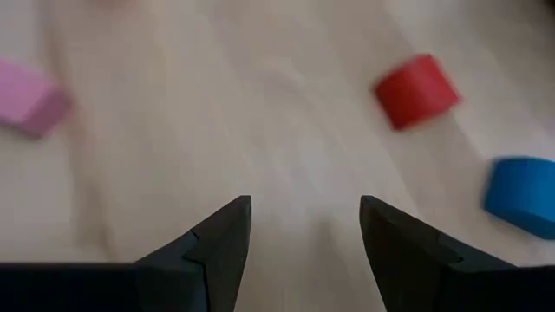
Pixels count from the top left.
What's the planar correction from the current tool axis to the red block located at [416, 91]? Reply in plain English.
The in-plane displacement from the gripper axis to the red block located at [416, 91] amounts to 58 millimetres to the right and 38 millimetres up.
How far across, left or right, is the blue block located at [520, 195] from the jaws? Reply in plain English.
The side offset from the fingertips to the blue block located at [520, 195] works out to 104 millimetres to the right.
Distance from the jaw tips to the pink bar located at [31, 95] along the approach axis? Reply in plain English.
The approach depth from the fingertips to the pink bar located at [31, 95] is about 30 millimetres.
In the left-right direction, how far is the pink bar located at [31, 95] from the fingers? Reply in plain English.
Laterally, the pink bar located at [31, 95] lies away from the gripper tips by 121 millimetres to the left.
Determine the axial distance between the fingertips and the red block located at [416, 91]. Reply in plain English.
The approach-axis offset between the TCP and the red block located at [416, 91] is 45 millimetres.
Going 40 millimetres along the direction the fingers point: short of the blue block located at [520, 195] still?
No
